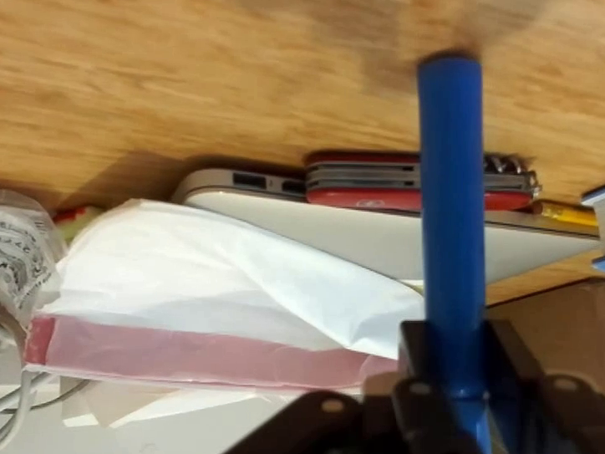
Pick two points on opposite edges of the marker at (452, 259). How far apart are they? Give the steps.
True size ≈ 1.6 cm
Edge pixels: (423, 260), (484, 259)
Apparent size = sqrt((484 - 423)^2 + (260 - 259)^2) = 61 px
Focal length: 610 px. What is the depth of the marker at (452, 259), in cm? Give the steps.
Distance from the camera = focal length * true size / apparent size = 610 * 1.6 / 61 = 16.0 cm
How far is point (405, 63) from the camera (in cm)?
16.6
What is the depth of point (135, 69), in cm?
16.3
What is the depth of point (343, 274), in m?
0.295
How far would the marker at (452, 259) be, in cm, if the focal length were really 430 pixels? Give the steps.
Distance from the camera = focal length * true size / apparent size = 430 * 1.6 / 61 = 11.3 cm
